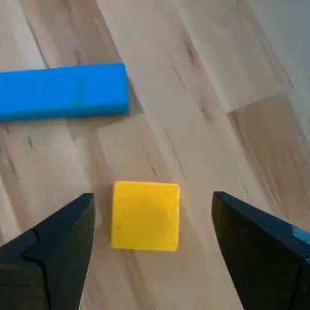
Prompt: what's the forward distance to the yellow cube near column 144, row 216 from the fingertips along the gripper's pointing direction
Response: approximately 1.0 inches

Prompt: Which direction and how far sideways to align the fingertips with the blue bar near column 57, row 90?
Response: 2.0 inches left

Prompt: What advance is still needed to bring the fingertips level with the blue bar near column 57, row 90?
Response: approximately 2.3 inches

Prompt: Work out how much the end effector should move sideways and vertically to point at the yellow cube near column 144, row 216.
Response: 0.1 inches left and 0.9 inches down

